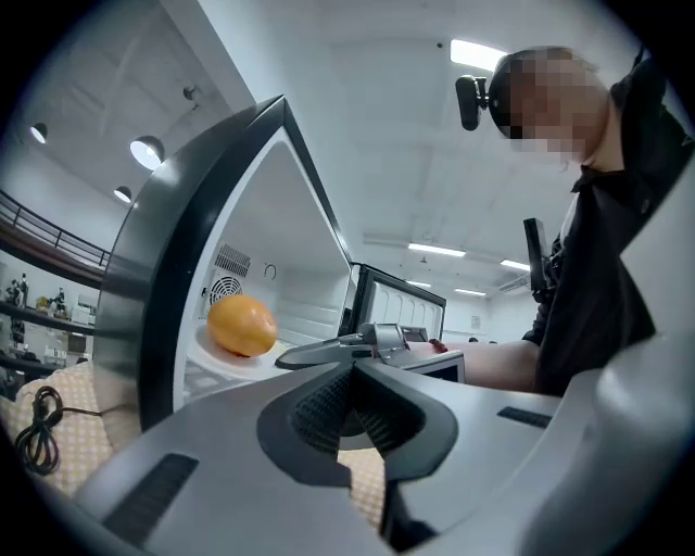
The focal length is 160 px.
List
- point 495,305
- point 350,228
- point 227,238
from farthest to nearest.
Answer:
point 495,305 > point 350,228 > point 227,238

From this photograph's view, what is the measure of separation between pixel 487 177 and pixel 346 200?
8.115 feet

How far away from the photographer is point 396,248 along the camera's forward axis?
4.532m

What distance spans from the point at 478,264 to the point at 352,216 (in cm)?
389.3

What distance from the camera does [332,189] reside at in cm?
213.3

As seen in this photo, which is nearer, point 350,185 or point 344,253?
point 344,253

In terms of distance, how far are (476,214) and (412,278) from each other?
10.425ft

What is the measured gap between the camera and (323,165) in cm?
171.0

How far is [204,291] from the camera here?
249mm

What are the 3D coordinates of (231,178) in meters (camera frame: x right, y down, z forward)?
(-0.075, -0.064, 0.081)

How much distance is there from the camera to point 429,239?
3.873 metres

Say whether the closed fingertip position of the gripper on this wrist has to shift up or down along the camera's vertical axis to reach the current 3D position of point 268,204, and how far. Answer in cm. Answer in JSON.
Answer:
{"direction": "up", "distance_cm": 15.7}

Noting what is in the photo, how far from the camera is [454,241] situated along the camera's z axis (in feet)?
11.998

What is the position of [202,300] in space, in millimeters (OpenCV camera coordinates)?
(-275, 41, 245)

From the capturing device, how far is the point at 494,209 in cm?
243.4

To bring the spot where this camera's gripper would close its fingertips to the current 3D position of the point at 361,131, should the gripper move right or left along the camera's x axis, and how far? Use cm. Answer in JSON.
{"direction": "right", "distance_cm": 16.5}

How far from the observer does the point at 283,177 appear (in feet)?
0.524

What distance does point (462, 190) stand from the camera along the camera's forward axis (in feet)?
7.899

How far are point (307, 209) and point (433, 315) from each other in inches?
22.70

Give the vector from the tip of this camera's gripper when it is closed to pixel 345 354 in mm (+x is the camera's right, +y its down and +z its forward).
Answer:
(-12, 30, 60)

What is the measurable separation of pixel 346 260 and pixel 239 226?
0.813ft

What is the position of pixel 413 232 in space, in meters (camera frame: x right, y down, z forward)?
(1.579, -1.137, 3.836)

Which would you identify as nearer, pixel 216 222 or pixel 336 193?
pixel 216 222

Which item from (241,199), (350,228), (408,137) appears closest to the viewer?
(241,199)

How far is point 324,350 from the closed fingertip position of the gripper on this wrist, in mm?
74

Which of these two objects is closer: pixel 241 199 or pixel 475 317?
pixel 241 199

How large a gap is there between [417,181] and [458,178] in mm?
727
